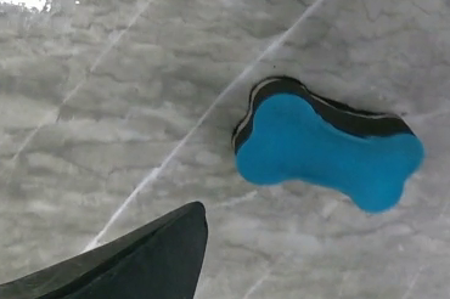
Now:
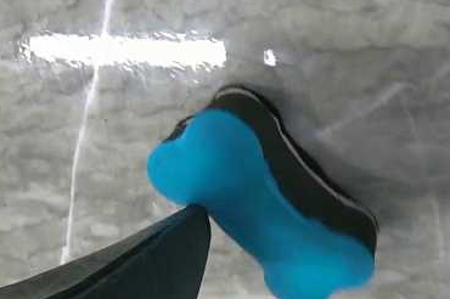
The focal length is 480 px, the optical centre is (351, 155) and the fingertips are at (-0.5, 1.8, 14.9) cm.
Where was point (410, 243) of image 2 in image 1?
[427, 206]
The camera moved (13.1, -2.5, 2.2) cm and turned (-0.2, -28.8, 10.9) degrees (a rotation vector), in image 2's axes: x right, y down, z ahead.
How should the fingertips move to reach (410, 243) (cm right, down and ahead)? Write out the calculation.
Same point in image 1: (427, 206)
Lens distortion: small
With the camera's turn undone = (427, 206) rotated by (0.2, 28.8, -10.9) degrees = (733, 171)
Parallax in x = 733 − 410 = 323 px
Pixels from centre = 733 − 351 = 382 px
Depth = (focal length × move right − pixels from centre × move ahead) ÷ parallax = (480 × 13.1 − 382 × 2.2) ÷ 323 = (6288 − 840.4) ÷ 323 = 5447.6 ÷ 323 = 16.9 cm
Right of the camera = (x − centre x) × depth ÷ focal length = (410 − 351) × 16.9 ÷ 480 = 2.1 cm
Down from the camera = (y − centre y) × depth ÷ focal length = (243 − 155) × 16.9 ÷ 480 = 3.1 cm
From the fingertips = (right, down, depth) − fingertips = (2.1, 3.1, 16.9) − (-0.5, 1.8, 14.9) = (2.6, 1.3, 2.0) cm
Between the fingers? no
